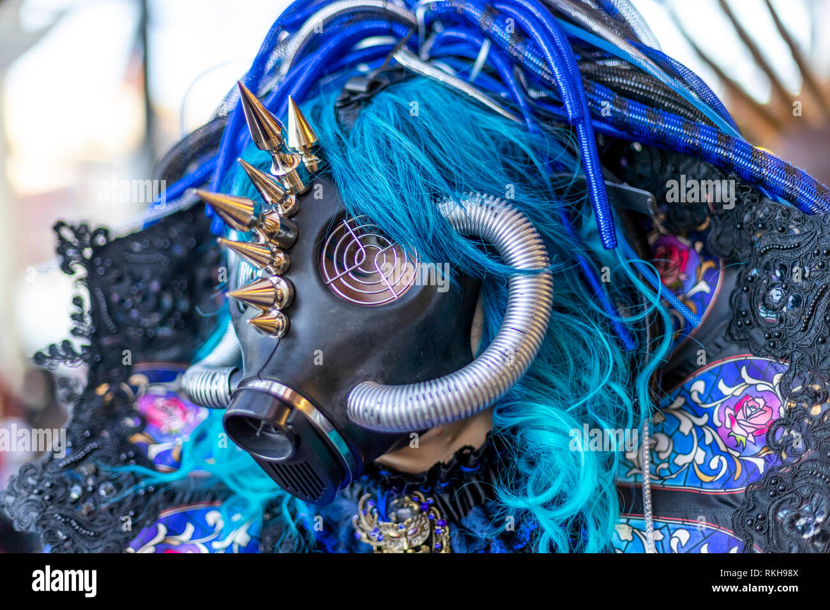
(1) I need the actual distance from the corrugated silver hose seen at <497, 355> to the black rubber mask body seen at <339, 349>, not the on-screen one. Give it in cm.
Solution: 10.8
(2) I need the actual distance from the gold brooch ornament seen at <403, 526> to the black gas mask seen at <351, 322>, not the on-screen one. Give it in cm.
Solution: 18.2
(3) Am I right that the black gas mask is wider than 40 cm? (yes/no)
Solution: No
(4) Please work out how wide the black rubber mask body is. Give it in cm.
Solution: 18.5
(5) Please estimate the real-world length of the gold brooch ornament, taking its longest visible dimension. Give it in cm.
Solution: 7.7
